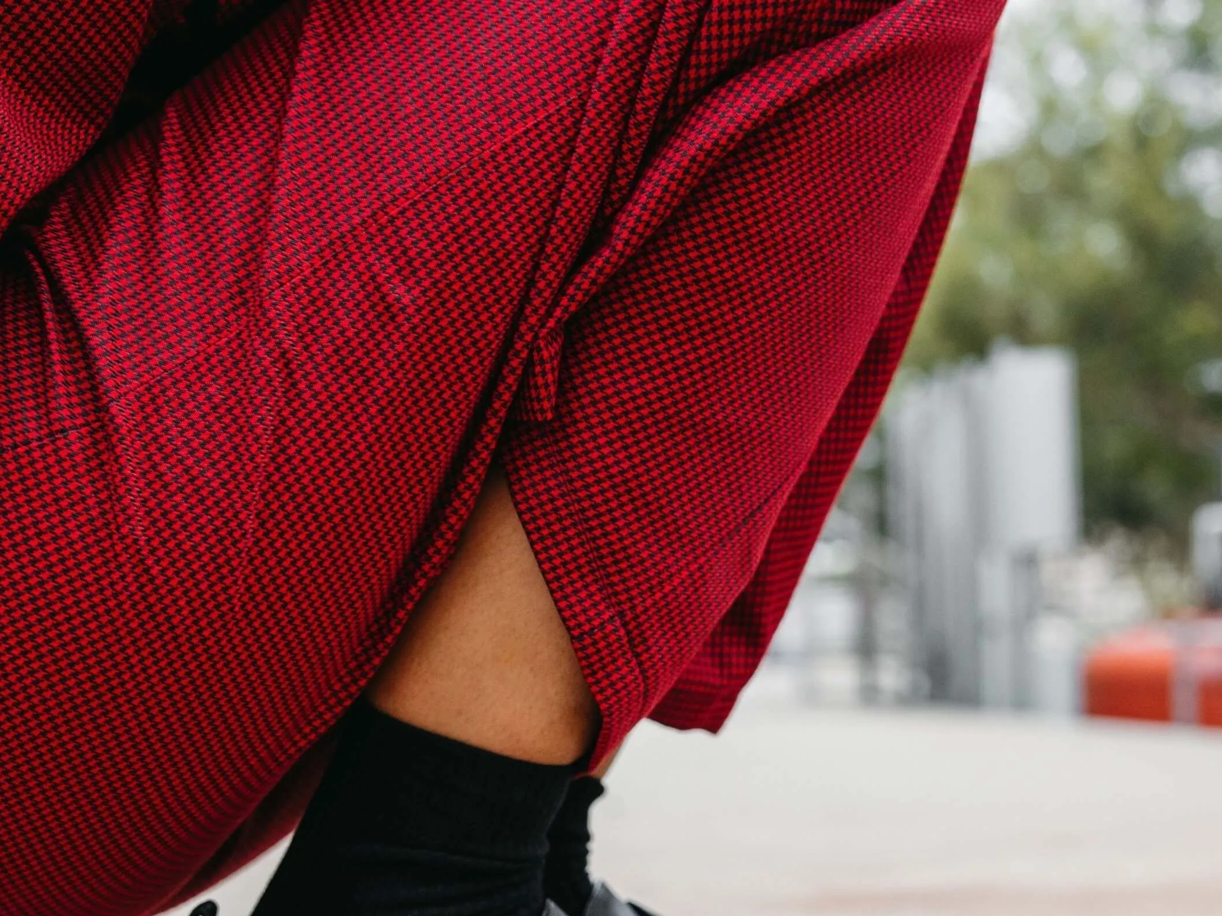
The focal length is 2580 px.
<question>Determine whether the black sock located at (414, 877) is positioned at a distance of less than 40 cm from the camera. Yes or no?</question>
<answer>No</answer>
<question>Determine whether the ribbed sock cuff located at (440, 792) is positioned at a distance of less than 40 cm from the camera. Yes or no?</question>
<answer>No</answer>
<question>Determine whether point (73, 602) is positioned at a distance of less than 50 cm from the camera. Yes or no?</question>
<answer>No</answer>
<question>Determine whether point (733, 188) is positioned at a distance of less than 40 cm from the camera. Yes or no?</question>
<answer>No</answer>
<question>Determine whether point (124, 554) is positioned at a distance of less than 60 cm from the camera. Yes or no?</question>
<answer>No</answer>
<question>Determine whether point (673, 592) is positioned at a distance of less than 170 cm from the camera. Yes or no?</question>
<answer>Yes</answer>
